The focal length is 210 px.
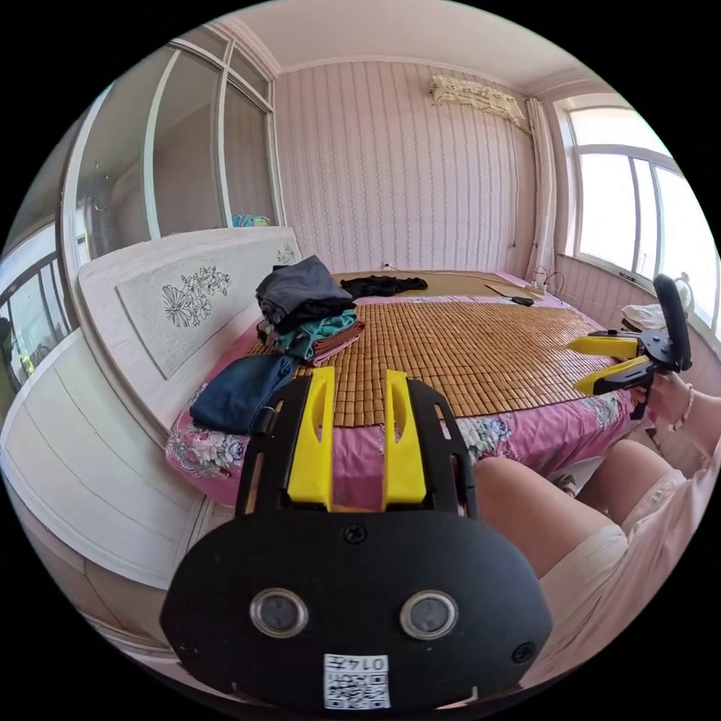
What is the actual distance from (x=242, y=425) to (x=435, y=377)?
0.61m

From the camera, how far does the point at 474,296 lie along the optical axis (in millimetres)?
1372

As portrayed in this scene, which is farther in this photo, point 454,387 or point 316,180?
point 316,180

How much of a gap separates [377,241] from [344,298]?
1.77 m

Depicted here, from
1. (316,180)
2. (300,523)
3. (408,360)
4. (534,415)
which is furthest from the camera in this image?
(316,180)

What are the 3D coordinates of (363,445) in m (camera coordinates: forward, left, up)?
(0.501, -0.003, -0.194)

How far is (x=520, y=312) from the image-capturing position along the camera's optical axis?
3.667 feet

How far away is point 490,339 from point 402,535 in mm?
1009

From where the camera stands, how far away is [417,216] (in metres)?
1.90

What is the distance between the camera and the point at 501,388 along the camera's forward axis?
594 mm

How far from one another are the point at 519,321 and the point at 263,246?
180.6cm

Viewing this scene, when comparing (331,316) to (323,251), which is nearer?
(331,316)

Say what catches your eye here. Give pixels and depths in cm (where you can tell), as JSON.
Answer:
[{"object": "black garment", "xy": [384, 284], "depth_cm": 150.1}, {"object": "navy garment", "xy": [239, 379], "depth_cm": 66.6}, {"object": "bamboo mat", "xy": [466, 345], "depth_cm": 83.0}, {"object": "white headboard", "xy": [173, 300]}]

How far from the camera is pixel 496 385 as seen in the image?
23.99 inches

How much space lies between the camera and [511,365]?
0.69 m

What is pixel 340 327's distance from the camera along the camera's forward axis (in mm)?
775

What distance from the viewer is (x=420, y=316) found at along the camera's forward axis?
110.2 cm

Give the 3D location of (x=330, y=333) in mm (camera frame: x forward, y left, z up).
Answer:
(760, 117, 121)
